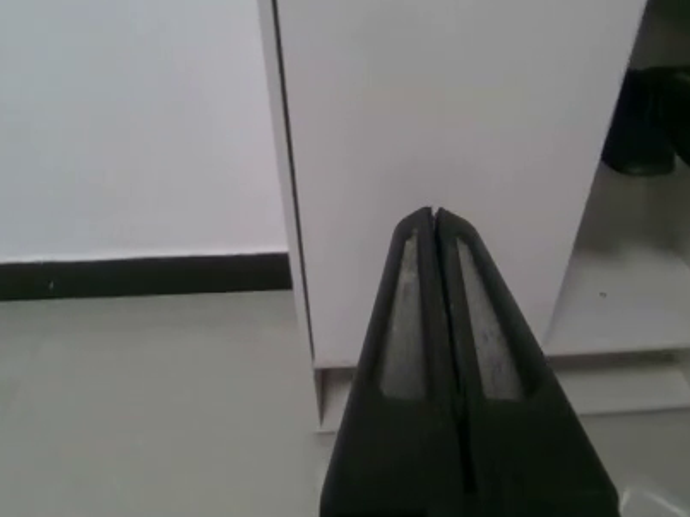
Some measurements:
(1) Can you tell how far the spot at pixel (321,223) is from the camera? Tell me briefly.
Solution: Roughly 46.3 cm from the viewpoint.
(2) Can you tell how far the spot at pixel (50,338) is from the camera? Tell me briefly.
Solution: Roughly 84.2 cm from the viewpoint.
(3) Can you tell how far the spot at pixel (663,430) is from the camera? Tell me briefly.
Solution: Roughly 69.4 cm from the viewpoint.
